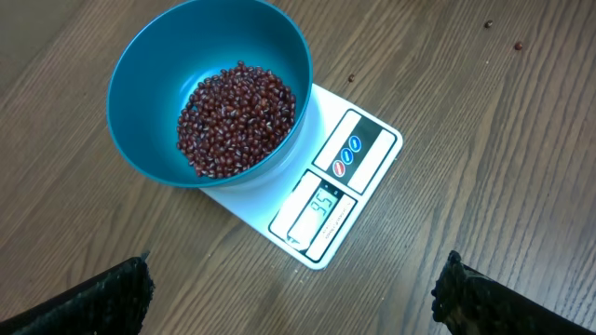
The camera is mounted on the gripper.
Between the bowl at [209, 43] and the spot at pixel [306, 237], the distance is 20.5 cm.
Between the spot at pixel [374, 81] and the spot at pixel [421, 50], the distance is 6.2 cm.
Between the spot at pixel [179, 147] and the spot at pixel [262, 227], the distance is 10.9 cm.
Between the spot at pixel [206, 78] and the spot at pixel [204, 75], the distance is 0.8 cm.
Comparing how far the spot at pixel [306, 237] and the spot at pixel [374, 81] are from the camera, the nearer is the spot at pixel [306, 237].
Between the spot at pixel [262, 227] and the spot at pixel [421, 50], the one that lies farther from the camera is the spot at pixel [421, 50].
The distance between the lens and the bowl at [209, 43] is 28.9 cm.
